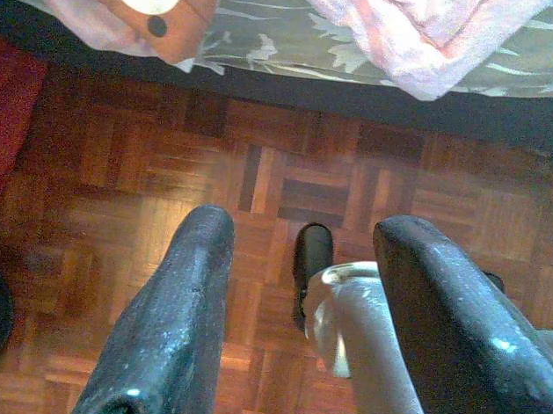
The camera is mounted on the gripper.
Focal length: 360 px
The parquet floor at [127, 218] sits 684 millimeters from the camera.
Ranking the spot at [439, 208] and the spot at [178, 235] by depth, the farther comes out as the spot at [439, 208].
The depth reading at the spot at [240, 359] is 687 millimeters.
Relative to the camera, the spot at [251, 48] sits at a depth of 400 millimeters.
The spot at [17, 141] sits 638 millimeters from the camera.
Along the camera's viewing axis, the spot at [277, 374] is 690 millimeters out.
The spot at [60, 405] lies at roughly 695 millimeters from the camera.
